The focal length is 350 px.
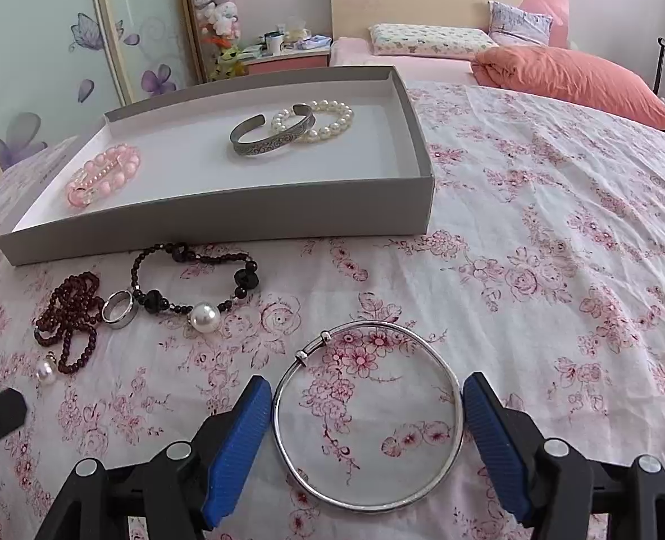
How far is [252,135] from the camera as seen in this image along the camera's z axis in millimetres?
264

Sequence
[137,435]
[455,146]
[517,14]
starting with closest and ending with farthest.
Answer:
[137,435]
[455,146]
[517,14]

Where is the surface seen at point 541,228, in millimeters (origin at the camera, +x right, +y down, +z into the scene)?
(117, -26, 170)

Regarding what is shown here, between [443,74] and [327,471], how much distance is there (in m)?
1.484

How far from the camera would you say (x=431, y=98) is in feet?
1.007

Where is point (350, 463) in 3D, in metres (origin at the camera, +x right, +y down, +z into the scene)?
(0.005, 0.064, 0.103)

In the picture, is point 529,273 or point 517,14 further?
point 517,14

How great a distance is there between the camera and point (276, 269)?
164 millimetres

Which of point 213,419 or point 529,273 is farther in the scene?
point 529,273

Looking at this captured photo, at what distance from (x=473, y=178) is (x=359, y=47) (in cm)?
171.8

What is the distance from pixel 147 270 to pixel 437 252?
154 millimetres

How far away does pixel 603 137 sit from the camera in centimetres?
26.0

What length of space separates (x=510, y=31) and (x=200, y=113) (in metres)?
2.022

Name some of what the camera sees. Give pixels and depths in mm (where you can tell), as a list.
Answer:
- silver cuff (271, 141): 230 mm
- thin silver bangle (369, 416)
- pearl bracelet (322, 120)

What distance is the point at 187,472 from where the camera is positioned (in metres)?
0.067

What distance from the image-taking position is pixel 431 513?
88 millimetres

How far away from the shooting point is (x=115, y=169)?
26.2 cm

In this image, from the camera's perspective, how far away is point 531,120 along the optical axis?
0.272 meters
